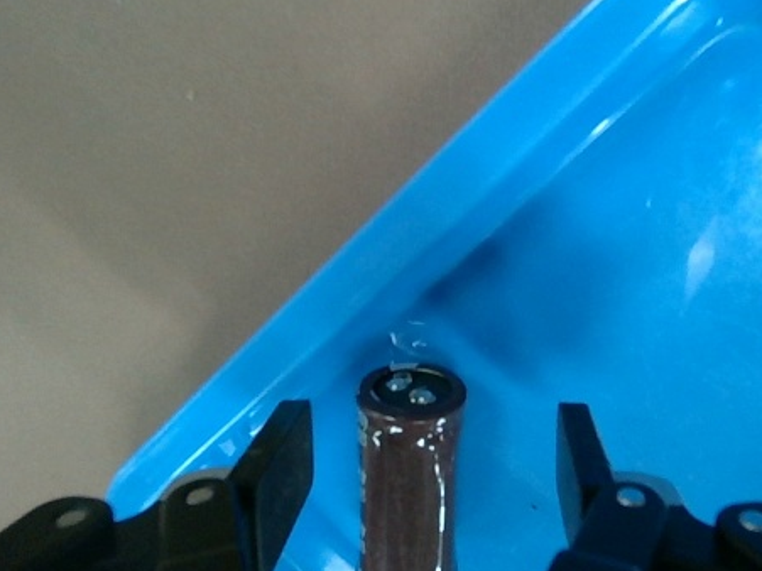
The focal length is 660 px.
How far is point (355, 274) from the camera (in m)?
0.15
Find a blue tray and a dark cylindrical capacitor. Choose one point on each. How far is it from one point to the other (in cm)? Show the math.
Blue tray: pixel (722, 227), depth ≈ 16.3 cm
Dark cylindrical capacitor: pixel (409, 402), depth ≈ 16.4 cm
Gap in the image plane ≈ 9.0 cm
Depth gap = 16.4 - 16.3 = 0.1 cm
Total distance = √(gap in the image plane² + depth gap²) = √(9.0² + 0.1²) = 9.0 cm
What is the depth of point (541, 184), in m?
0.17
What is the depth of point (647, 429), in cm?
18.0
